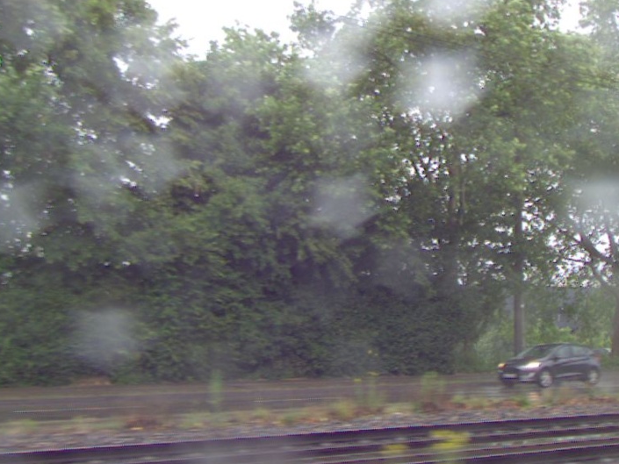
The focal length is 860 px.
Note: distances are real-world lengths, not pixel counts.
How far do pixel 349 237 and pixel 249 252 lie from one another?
4195mm

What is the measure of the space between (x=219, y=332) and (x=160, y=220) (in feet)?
13.7

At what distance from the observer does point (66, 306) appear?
2569cm

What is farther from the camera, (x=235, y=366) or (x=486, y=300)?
(x=486, y=300)

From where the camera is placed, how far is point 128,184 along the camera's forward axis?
1121 inches

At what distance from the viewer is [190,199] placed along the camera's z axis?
2905 cm

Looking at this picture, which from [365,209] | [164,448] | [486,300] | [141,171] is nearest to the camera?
[164,448]

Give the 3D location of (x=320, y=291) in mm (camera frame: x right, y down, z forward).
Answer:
(373, 2112, 31447)

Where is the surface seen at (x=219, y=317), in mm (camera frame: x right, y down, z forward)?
(-3002, 2768, 28538)

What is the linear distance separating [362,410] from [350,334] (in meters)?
17.5

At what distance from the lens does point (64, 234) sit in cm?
2616

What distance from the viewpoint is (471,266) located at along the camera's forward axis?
37.6 metres

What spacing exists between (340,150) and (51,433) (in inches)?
954

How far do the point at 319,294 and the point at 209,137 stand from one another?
665 centimetres

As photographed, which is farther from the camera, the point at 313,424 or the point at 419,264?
the point at 419,264

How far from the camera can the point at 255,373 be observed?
1163 inches

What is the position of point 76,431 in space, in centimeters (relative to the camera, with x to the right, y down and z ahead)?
(-313, 256, 1132)

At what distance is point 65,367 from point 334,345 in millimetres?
9933

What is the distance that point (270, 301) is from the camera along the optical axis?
98.9 feet

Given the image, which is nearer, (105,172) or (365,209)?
(105,172)

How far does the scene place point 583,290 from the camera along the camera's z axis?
160 feet

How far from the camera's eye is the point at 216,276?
94.7 ft

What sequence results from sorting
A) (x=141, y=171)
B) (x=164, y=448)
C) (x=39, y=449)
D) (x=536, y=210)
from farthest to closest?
1. (x=536, y=210)
2. (x=141, y=171)
3. (x=164, y=448)
4. (x=39, y=449)
